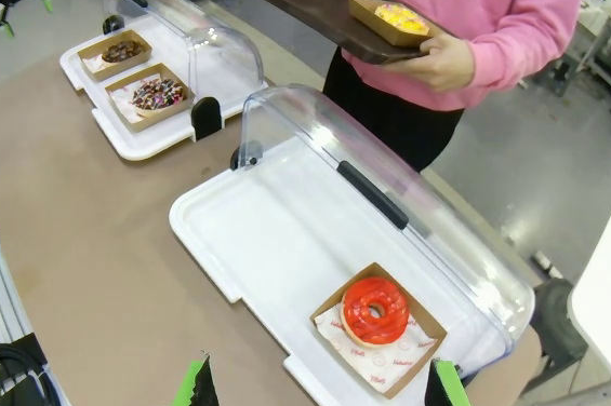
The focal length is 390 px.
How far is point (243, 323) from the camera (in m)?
0.498
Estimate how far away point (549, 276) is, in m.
1.795
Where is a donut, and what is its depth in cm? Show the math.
Location: (373, 303)
Endpoints: (363, 279), (385, 344)
Apparent span = √((385 - 363)² + (344 - 279)²) = 69 px
Physical span ≈ 9.1 cm
Distance = focal length · physical span / apparent span = 390 · 9.1 / 69 = 51.4 cm
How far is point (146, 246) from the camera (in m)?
0.525
